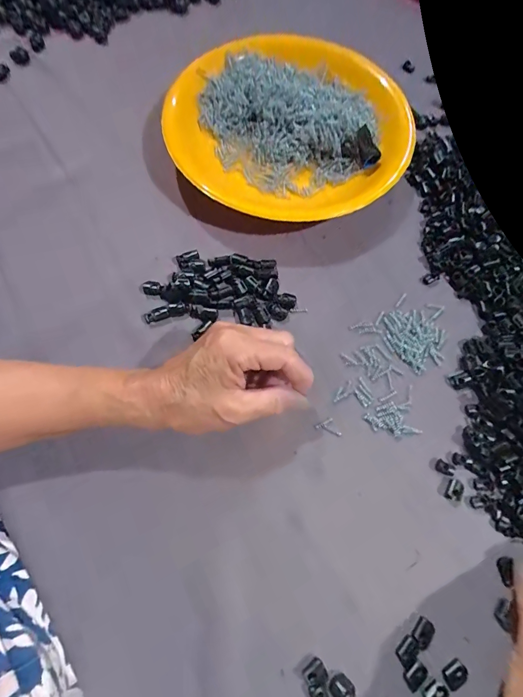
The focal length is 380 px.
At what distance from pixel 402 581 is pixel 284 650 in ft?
0.31

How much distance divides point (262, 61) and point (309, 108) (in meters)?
0.09

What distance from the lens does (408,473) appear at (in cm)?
29.8

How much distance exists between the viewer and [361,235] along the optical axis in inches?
15.01

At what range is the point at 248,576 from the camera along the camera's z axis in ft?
0.86

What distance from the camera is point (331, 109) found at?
0.39m

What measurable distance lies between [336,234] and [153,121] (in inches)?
8.89

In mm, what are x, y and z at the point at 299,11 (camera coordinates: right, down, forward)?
(65, -567, 636)

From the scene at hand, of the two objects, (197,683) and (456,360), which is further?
(456,360)

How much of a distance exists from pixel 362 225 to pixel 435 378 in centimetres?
16.8

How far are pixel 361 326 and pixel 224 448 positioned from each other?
6.35 inches

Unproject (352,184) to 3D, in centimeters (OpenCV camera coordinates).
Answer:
(9.3, -16.8, 38.6)

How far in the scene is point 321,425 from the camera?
12.11 inches

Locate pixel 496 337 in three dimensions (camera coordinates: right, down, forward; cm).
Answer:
(20.7, -1.0, 33.2)

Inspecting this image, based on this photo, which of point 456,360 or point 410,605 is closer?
point 410,605

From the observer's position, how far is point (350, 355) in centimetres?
33.1

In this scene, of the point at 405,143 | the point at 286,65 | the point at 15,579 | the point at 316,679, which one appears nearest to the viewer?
the point at 316,679

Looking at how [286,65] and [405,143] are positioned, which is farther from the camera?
[286,65]

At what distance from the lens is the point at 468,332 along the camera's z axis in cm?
34.2

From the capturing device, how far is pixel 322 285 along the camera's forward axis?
35.5cm

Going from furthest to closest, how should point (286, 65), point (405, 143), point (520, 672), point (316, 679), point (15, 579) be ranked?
point (286, 65) → point (405, 143) → point (15, 579) → point (316, 679) → point (520, 672)

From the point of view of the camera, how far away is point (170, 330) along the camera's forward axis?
0.34 m

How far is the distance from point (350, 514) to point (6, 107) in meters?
0.66
